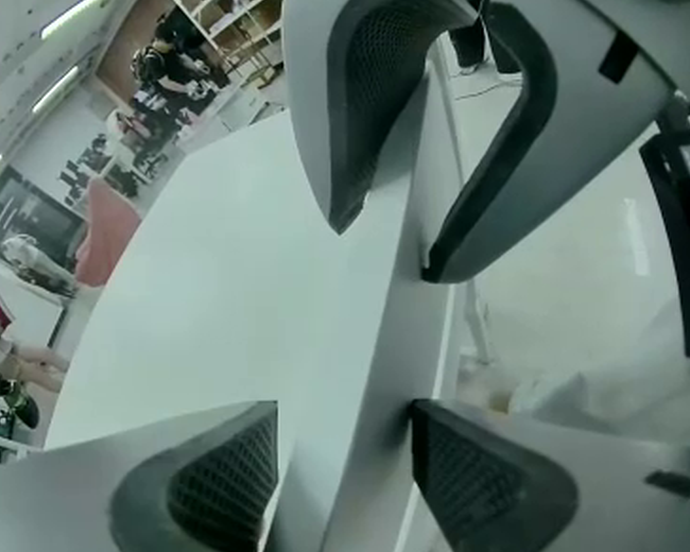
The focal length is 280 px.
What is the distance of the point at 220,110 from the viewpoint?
2.445 metres

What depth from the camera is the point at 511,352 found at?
79.1 cm

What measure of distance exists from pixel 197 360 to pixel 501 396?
0.822 m

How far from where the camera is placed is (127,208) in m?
1.882

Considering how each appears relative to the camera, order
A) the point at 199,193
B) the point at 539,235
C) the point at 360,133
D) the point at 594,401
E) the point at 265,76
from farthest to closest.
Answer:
1. the point at 265,76
2. the point at 539,235
3. the point at 594,401
4. the point at 199,193
5. the point at 360,133

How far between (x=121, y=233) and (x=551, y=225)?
8.641 feet

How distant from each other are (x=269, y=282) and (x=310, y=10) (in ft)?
0.746

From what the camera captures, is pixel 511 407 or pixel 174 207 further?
pixel 511 407

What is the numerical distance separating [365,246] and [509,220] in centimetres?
4.7

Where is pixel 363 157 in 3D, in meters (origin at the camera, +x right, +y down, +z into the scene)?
(0.007, -0.043, 0.099)

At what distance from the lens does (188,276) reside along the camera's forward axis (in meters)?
0.347

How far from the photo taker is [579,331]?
71.0cm

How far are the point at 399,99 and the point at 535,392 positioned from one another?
2.911 ft

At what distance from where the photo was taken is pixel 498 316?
0.859m

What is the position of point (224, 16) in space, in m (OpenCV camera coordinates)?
(-1.732, -3.679, 2.955)

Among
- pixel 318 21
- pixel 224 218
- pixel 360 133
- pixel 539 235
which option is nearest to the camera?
pixel 318 21

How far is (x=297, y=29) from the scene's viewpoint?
68 millimetres

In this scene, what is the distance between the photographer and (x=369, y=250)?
0.317 feet

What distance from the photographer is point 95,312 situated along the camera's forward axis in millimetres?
468

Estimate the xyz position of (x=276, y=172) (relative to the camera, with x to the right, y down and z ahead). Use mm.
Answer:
(-89, -135, 354)

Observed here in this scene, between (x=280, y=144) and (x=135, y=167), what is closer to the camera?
(x=280, y=144)

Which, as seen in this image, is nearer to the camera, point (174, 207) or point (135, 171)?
point (174, 207)

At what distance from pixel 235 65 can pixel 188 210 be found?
4.611 metres
